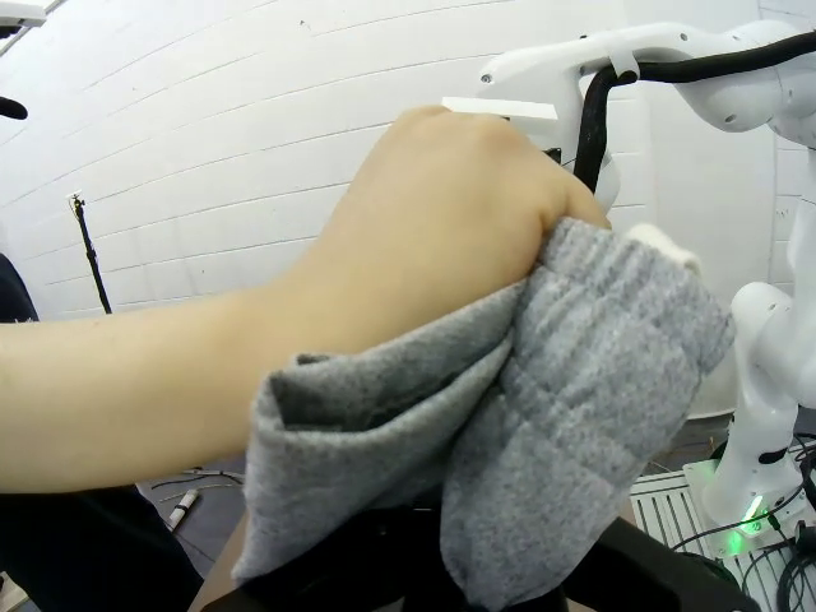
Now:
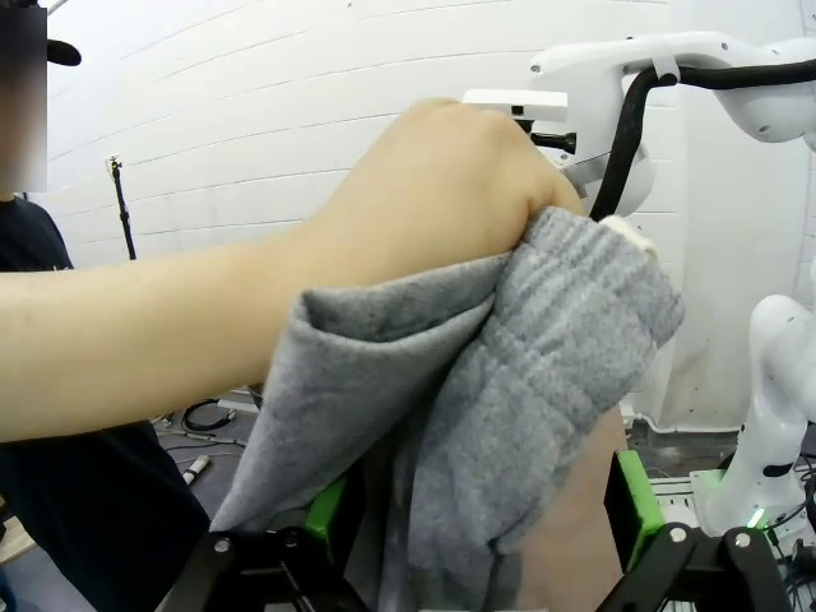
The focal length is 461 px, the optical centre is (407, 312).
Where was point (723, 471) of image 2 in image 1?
[716, 461]
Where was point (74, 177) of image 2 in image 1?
[39, 217]
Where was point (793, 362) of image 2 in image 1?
[780, 349]
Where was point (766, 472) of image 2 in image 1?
[762, 459]
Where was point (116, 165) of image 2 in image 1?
[79, 202]
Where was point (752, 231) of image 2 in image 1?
[722, 216]
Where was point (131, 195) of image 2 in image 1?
[96, 232]
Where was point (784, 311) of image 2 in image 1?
[766, 299]
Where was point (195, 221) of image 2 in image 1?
[162, 253]
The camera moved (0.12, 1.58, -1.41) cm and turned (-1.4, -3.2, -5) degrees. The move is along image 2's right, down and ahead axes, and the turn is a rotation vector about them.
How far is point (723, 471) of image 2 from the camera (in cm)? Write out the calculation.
Same point in image 1: (716, 461)
Lens distortion: too large to triangulate
Estimated depth ≈ 73.3 cm
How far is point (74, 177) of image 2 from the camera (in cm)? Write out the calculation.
Same point in image 1: (39, 217)
Lens distortion: too large to triangulate
Estimated depth ≈ 211.5 cm
